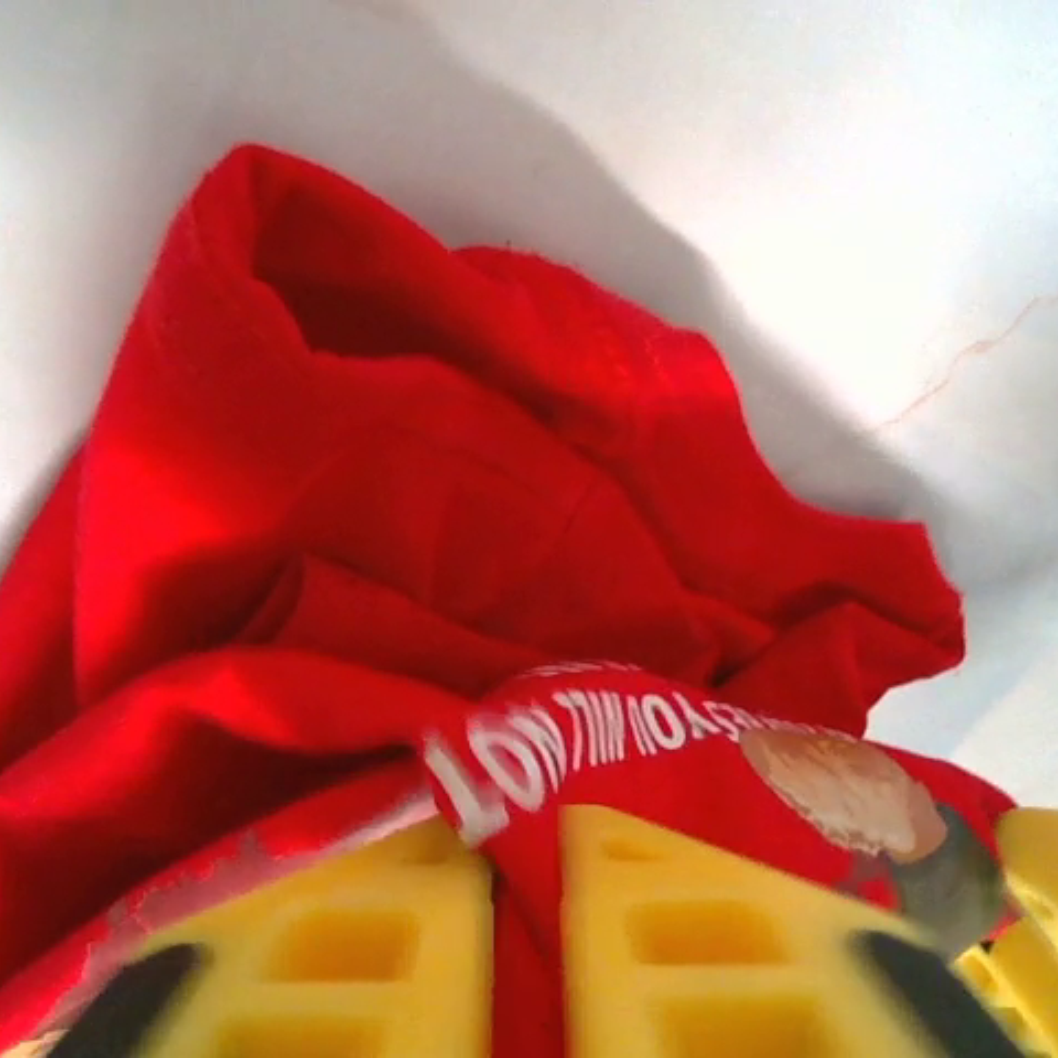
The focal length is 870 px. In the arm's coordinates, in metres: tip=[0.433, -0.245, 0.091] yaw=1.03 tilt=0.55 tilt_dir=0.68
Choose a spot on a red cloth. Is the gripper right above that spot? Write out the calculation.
Red cloth: at (389, 472)
Where the gripper would land: (390, 640)
Gap right in the picture ≈ 0.005 m
Gap up in the picture ≈ 0.021 m
Picture right, in the arm's axes = (cos(yaw), sin(yaw)) = (cos(1.03), sin(1.03)) = (0.515, 0.857)
Picture up, in the arm's axes = (-sin(yaw), cos(yaw)) = (-0.857, 0.515)
Move = gap right * picture right + gap up * picture up = 0.005 * (0.515, 0.857) + 0.021 * (-0.857, 0.515) = (-0.015, 0.015) m
Goal = tip + move = (0.433, -0.245) + (-0.015, 0.015) = (0.418, -0.230) m
Length of the move = sqrt((-0.015)^2 + 0.015^2) = 0.021 m
Lined up (within 0.02 m)? 0.021 >= 0.02, so no
